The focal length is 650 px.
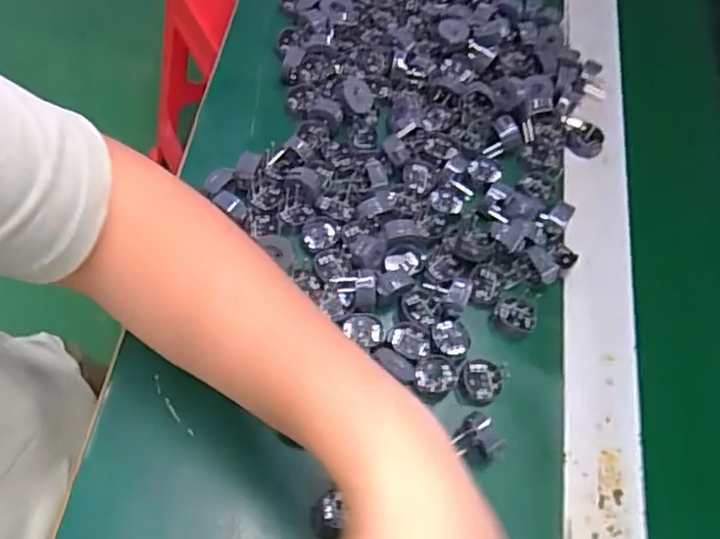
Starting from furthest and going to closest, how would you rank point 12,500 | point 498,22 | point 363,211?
point 498,22 > point 363,211 > point 12,500

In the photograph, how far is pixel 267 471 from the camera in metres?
0.396

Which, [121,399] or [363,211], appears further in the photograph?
[363,211]

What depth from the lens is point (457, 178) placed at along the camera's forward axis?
52.6 cm

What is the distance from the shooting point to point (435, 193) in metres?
0.516

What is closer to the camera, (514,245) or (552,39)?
(514,245)

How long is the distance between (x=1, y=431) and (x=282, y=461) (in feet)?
0.554

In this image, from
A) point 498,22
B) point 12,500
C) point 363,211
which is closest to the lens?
point 12,500

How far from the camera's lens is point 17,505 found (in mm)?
373

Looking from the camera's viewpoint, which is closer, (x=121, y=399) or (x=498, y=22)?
(x=121, y=399)

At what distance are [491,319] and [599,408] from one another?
3.49 inches

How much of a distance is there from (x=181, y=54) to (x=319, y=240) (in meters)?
0.747

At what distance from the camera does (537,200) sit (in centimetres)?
52.3

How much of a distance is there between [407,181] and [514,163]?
0.095m

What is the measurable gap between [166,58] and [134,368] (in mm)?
850

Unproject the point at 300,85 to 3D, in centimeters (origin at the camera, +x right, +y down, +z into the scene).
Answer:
(-5.2, -15.1, 55.3)

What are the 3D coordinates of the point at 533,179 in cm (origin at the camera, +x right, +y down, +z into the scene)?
(12.8, -6.8, 54.3)

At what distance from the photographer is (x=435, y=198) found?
0.516 metres

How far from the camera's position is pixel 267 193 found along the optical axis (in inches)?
19.42

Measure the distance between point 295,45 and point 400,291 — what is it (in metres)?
0.247

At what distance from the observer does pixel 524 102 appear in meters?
0.566

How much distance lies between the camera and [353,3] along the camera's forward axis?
0.599 metres

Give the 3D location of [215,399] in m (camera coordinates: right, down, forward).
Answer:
(-0.094, 0.084, 0.407)
